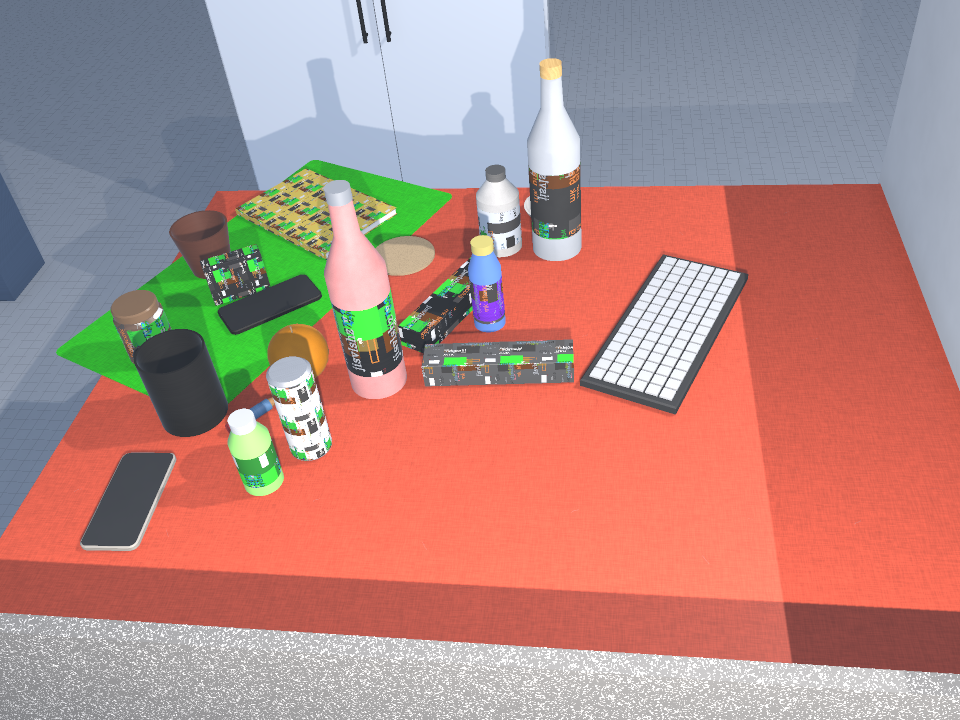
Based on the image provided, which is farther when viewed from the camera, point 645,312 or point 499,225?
point 499,225

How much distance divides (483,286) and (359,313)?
0.20m

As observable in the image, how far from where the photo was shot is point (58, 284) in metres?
2.68

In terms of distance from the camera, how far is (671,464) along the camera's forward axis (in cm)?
107.5

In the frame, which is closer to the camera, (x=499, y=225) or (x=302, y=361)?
(x=302, y=361)

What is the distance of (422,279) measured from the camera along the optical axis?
1393mm

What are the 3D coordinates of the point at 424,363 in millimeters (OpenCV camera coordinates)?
(-73, 5, 1192)

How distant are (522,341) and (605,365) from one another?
114 mm

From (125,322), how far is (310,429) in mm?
339

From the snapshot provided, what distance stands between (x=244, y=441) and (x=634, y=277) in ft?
2.06

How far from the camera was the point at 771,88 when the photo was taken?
3204 millimetres

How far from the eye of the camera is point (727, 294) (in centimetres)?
127.5

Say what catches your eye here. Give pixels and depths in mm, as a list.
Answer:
- box (235,274): 1366 mm
- coaster (406,254): 1437 mm

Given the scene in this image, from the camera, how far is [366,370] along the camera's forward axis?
3.835ft

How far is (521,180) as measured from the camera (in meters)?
2.57

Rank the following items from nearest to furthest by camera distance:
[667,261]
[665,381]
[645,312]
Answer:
[665,381] < [645,312] < [667,261]

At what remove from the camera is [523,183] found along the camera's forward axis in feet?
8.45

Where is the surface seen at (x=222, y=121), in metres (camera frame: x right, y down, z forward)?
(-0.961, -0.890, 3.386)
